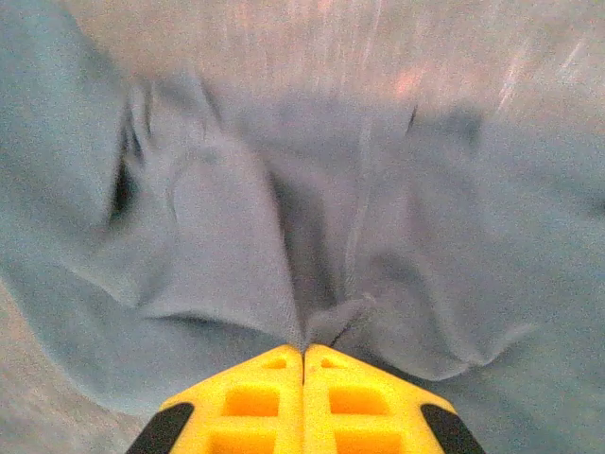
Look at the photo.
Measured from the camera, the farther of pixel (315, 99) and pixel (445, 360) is pixel (315, 99).
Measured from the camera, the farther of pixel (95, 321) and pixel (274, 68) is pixel (274, 68).
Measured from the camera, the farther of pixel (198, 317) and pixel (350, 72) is pixel (350, 72).
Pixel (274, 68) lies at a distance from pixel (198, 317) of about 19.5 cm.
